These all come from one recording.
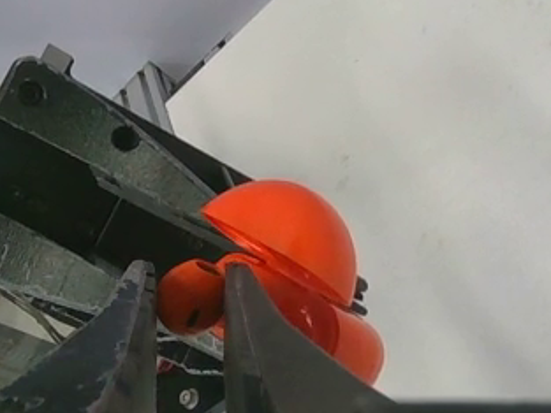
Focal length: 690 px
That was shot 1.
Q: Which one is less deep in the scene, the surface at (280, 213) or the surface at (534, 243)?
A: The surface at (280, 213)
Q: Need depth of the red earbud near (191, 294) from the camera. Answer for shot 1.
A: 0.145 metres
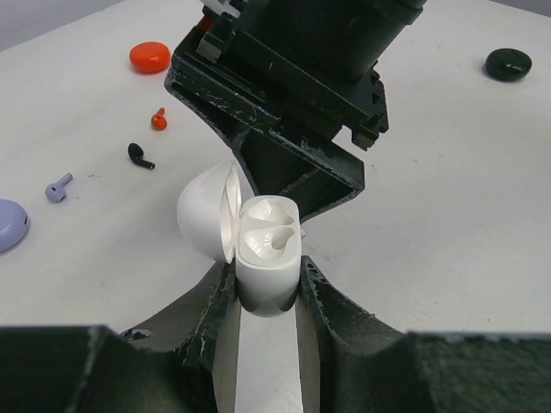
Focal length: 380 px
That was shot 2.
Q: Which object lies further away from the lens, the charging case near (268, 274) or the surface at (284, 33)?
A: The surface at (284, 33)
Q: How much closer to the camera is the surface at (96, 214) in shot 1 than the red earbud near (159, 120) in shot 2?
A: 0.165 metres
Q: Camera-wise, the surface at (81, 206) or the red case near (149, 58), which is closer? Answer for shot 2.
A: The surface at (81, 206)
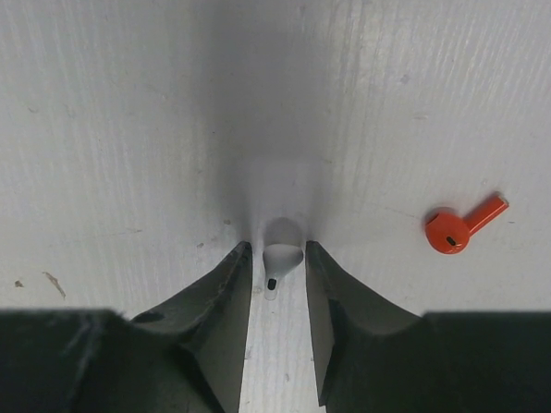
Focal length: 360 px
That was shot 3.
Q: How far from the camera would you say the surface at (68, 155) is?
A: 0.129 metres
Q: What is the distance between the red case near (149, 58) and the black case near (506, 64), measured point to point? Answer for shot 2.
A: 0.419 metres
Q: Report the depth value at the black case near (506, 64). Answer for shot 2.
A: 0.445 metres
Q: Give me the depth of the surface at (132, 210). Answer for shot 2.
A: 0.325 metres
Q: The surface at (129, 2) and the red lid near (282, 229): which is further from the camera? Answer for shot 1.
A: The surface at (129, 2)
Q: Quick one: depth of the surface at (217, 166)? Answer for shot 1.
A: 0.231 metres
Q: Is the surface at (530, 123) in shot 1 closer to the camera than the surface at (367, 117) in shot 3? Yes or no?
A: No
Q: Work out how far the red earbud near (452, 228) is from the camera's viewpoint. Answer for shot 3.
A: 0.139 metres
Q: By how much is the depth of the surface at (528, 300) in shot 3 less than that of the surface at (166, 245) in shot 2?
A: 0.129 metres
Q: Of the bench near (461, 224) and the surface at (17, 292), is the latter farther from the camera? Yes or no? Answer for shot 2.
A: No
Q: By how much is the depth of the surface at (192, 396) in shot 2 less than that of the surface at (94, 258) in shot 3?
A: 0.095 metres
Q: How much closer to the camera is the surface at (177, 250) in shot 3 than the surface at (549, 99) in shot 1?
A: 0.248 metres
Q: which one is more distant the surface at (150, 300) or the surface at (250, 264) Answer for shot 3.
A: The surface at (150, 300)
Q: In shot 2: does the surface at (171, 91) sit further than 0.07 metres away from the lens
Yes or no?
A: Yes
